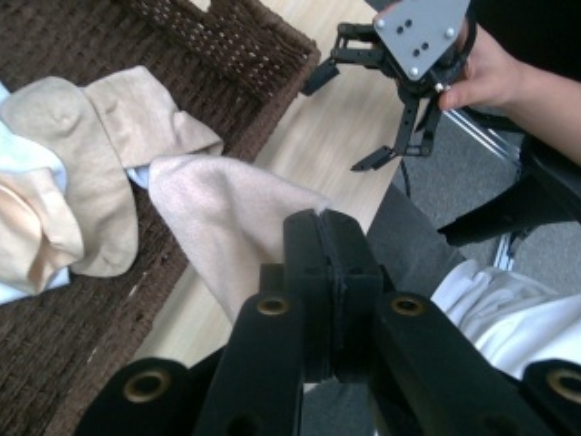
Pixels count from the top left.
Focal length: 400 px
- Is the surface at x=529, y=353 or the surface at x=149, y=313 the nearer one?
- The surface at x=149, y=313
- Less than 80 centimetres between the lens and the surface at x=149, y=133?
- Yes
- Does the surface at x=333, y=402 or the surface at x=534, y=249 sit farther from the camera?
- The surface at x=534, y=249
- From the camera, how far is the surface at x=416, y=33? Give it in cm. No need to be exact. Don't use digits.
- Twenty-nine centimetres
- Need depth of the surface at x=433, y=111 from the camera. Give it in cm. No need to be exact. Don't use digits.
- Thirty-four centimetres
